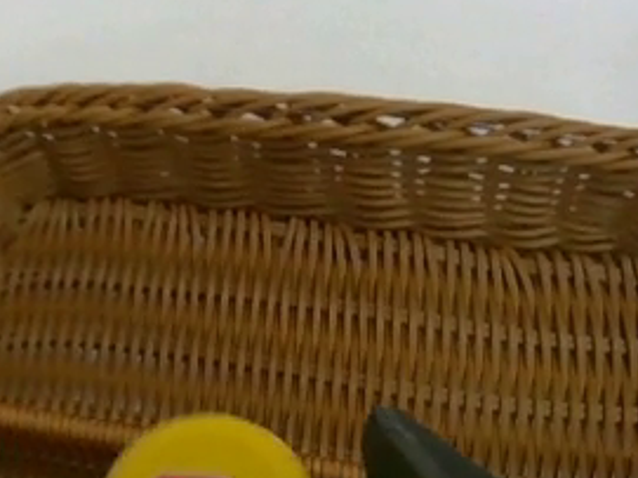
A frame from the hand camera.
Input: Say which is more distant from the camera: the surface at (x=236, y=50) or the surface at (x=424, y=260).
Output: surface at (x=236, y=50)
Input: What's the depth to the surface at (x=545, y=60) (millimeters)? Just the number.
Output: 412
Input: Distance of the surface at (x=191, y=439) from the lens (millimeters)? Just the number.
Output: 134
